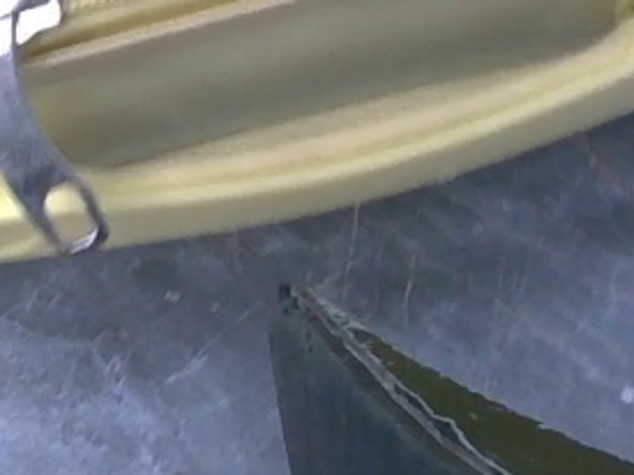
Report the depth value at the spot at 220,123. 208 mm
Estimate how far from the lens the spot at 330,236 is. 277 mm
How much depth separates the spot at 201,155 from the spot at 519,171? 89 mm
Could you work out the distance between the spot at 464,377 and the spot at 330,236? 49 mm
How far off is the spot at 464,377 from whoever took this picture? 267 mm
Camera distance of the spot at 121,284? 269 mm
